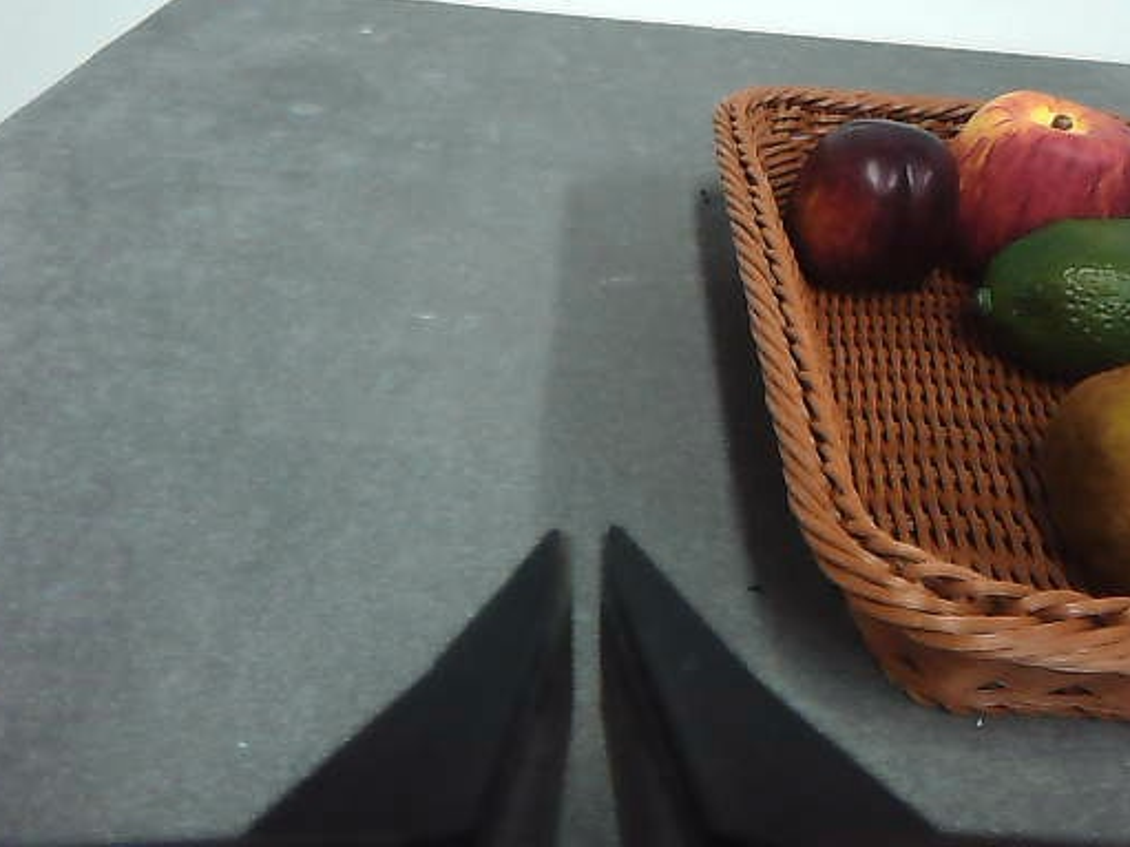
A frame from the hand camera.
Between the dark purple fruit at column 876, row 200 and the wicker basket at column 905, row 516, the distance is 0.12 m.
Checking the wicker basket at column 905, row 516 against the red fruit at column 1038, row 162, the farther from the camera turns out to be the red fruit.
The physical width of the dark purple fruit at column 876, row 200 comes out to 0.06 m.
From where the picture was taken, the green fruit at column 1104, row 293 is about 0.32 m away.
